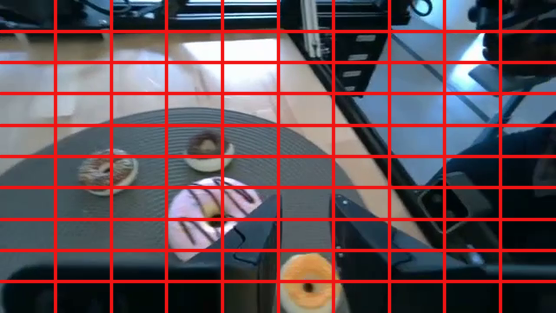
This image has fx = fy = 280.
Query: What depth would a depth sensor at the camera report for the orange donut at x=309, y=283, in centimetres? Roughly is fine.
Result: 20 cm
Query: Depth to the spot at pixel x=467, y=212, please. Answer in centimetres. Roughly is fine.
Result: 24 cm
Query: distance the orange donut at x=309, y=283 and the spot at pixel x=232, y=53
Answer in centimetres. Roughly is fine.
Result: 36 cm
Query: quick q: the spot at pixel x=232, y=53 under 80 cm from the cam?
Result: Yes
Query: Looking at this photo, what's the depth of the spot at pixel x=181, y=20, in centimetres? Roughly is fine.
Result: 45 cm
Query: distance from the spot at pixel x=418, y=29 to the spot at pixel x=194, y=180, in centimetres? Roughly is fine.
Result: 278 cm
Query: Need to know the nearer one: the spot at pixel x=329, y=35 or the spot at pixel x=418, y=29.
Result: The spot at pixel x=329, y=35
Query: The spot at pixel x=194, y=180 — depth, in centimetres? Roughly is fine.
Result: 28 cm
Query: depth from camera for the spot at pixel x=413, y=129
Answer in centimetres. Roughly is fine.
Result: 158 cm
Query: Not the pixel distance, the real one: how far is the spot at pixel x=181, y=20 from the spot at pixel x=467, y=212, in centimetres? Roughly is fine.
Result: 47 cm
